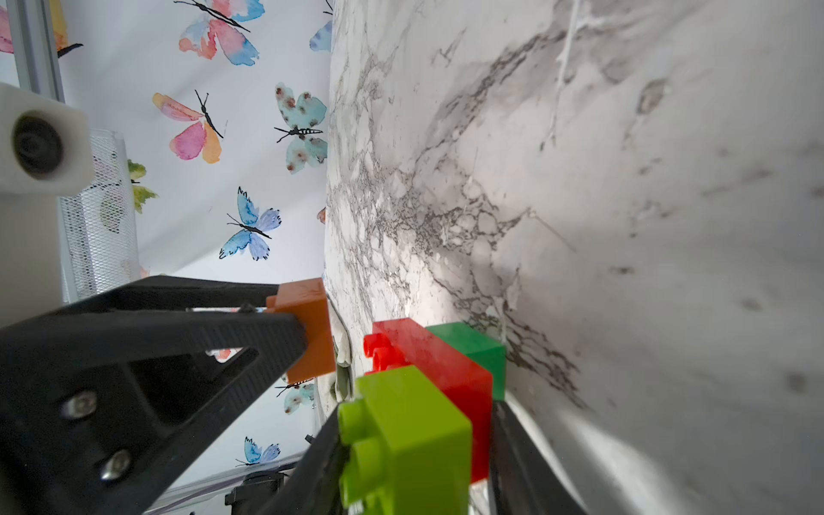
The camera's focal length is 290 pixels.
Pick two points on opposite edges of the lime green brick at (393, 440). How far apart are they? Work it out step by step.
Actual size ≈ 3.2 cm
Edge pixels: (341, 440), (471, 440)
Size in pixels = 471 - 341 = 130 px
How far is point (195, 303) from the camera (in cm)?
14.5
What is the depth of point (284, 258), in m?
0.67
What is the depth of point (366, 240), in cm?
29.0
